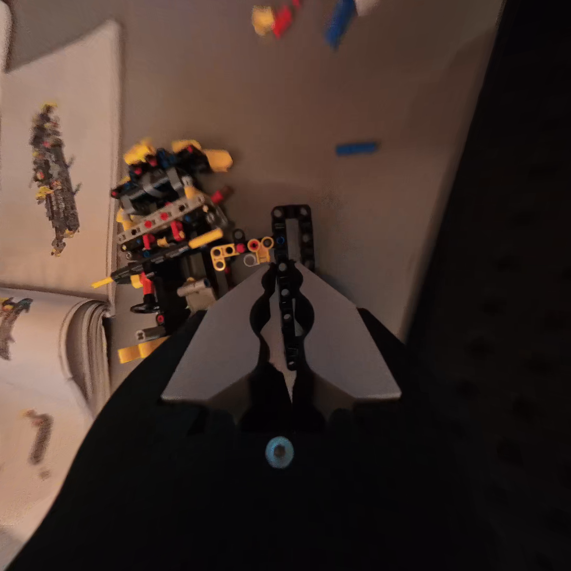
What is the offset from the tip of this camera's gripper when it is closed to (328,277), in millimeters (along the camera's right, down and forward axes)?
(30, 9, 11)

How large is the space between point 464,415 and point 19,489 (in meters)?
0.441

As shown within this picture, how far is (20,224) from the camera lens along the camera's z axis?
0.270m

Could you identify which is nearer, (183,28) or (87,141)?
(183,28)

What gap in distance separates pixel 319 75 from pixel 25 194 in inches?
13.17

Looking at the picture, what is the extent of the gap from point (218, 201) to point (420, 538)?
0.182 metres

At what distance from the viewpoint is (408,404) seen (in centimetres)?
6.3

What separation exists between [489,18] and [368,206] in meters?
0.116

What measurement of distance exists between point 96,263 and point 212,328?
21.5cm

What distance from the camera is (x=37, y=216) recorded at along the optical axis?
26.0 centimetres

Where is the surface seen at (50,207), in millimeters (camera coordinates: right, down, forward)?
(-249, -82, 254)

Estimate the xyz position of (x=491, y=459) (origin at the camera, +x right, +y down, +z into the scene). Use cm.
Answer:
(10.0, 8.5, 11.6)

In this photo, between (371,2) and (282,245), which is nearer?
(371,2)

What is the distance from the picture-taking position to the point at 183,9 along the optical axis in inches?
7.90

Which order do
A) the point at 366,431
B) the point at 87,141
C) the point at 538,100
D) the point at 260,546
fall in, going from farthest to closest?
the point at 87,141 > the point at 538,100 > the point at 366,431 > the point at 260,546

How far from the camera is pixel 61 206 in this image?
0.248 meters

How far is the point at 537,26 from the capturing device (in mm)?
113

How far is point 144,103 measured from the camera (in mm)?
215

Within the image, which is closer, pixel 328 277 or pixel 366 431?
pixel 366 431

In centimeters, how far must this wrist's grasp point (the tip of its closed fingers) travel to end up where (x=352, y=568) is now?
13.0

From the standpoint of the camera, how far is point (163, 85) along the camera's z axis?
20.8cm

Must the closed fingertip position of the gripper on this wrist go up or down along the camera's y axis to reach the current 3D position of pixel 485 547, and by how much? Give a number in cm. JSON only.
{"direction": "down", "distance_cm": 6.0}

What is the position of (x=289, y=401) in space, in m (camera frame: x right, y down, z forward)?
(0.003, 0.083, 0.171)

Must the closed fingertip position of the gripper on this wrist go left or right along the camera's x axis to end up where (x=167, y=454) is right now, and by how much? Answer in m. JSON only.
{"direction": "left", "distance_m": 0.024}

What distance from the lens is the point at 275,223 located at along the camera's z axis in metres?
0.142

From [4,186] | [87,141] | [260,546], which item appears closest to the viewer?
[260,546]

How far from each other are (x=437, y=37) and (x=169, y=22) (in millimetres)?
215
